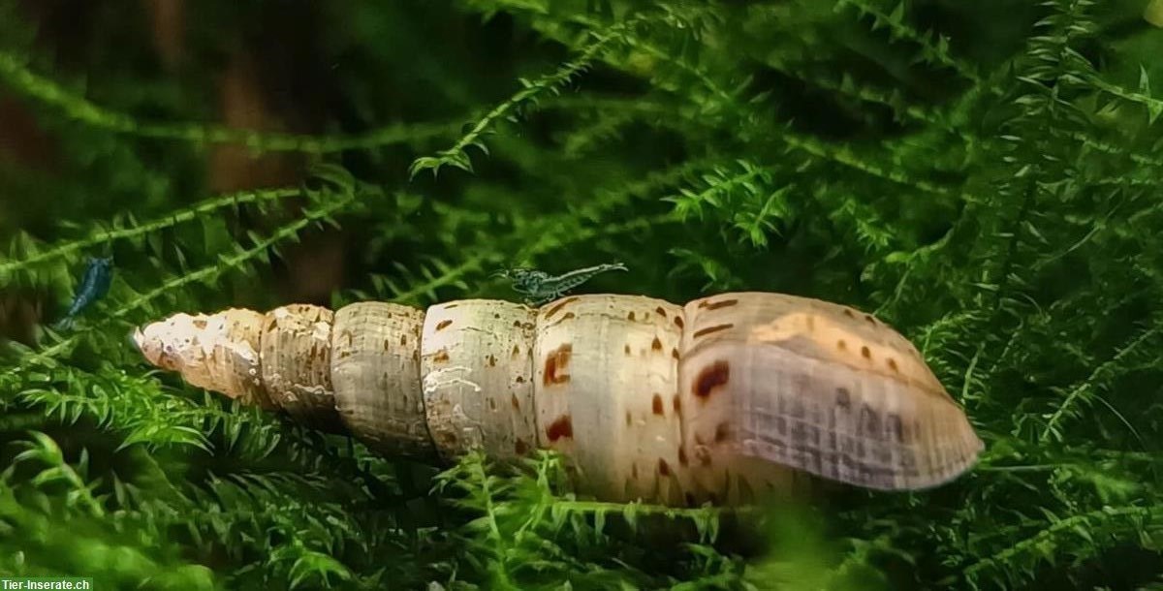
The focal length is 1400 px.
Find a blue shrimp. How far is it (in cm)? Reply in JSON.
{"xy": [549, 283], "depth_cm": 4.7}
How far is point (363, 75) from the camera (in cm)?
5.9
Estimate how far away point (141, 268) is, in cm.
5.1
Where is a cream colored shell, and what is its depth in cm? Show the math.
Pixel: (600, 391)
Opposite edges: (135, 339), (966, 420)
Size in the image = √((966 - 135)² + (420 - 339)²) = 835 px
Actual size ≈ 2.4 cm
Distance = focal length × actual size / size in the image = 1400 × 2.4 / 835 = 4.0 cm
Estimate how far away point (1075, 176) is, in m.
0.04
